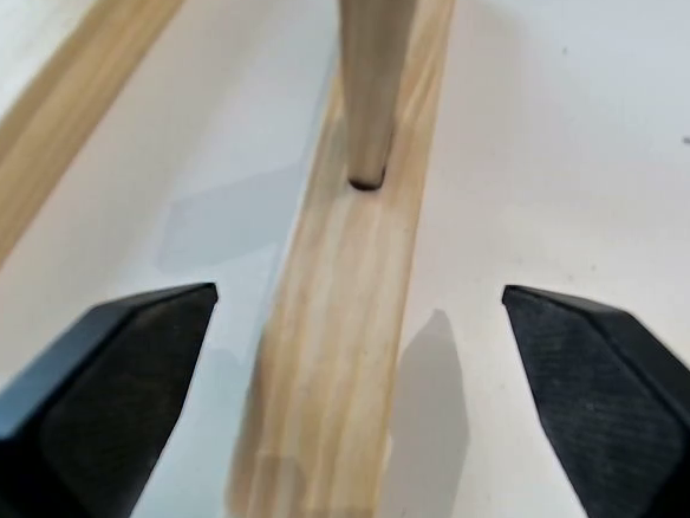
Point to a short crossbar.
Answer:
(373, 78)

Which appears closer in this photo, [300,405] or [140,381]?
[140,381]

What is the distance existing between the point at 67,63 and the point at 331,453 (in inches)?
5.73

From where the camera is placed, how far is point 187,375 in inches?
3.22

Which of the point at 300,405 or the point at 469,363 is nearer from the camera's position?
the point at 300,405

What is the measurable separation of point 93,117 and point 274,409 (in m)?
0.12

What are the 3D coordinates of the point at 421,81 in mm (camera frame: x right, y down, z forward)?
(27, -62, 130)

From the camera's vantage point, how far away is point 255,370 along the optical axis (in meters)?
0.10

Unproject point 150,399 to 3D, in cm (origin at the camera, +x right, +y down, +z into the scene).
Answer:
(-3.8, 2.8, 7.0)

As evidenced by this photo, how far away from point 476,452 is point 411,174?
8.7 centimetres

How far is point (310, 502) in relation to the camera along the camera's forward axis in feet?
0.26

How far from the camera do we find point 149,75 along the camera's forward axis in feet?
0.48

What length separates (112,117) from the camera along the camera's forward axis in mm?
140

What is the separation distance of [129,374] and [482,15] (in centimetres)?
19.0

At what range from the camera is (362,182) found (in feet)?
0.34

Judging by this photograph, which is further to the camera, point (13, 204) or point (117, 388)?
point (13, 204)

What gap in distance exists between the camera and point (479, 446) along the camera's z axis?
4.07 inches

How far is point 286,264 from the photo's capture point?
0.325 ft
